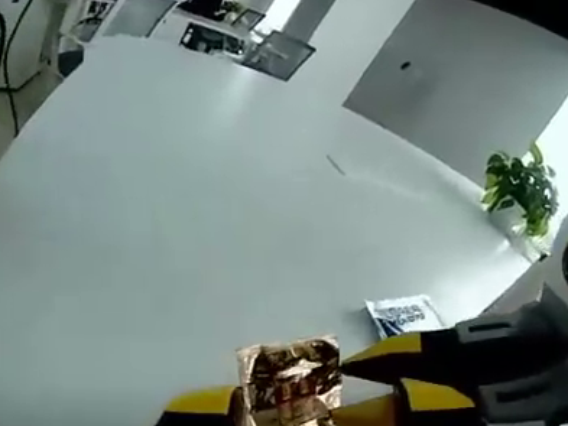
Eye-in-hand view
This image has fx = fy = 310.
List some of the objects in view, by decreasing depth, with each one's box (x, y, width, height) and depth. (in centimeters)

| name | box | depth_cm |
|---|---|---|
| computer monitor | [233, 9, 33, 23] | 281.6 |
| black office chair | [241, 32, 74, 49] | 185.8 |
| white desk | [150, 9, 100, 36] | 145.9 |
| green potted plant | [481, 143, 77, 95] | 92.7 |
| white blue packet | [366, 295, 79, 43] | 27.6 |

